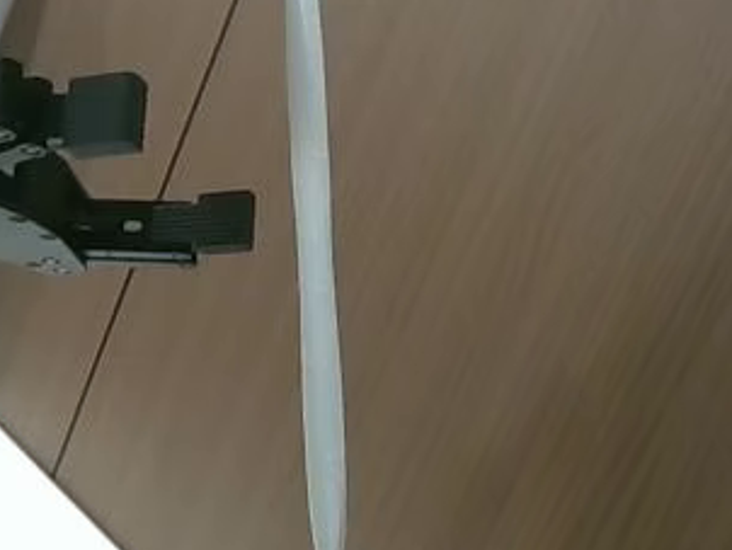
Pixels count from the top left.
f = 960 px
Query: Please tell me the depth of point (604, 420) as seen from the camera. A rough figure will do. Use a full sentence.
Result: Point (604, 420) lies at roughly 48 centimetres from the camera.
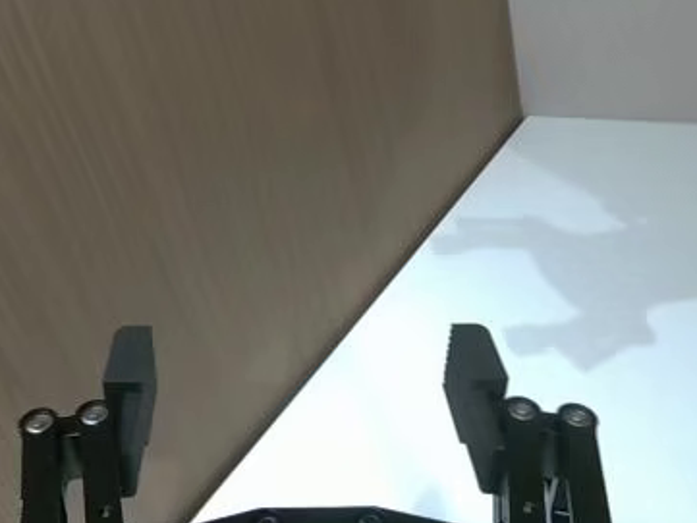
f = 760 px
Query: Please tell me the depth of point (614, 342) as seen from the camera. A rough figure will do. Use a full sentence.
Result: Point (614, 342) lies at roughly 51 centimetres from the camera.
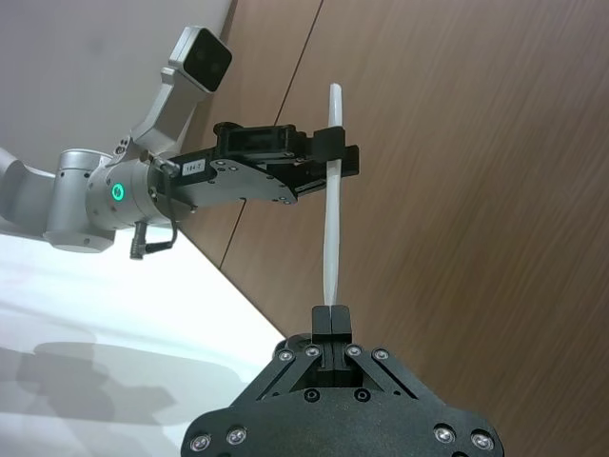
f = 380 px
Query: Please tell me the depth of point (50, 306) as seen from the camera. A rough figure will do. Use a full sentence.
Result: Point (50, 306) lies at roughly 47 centimetres from the camera.
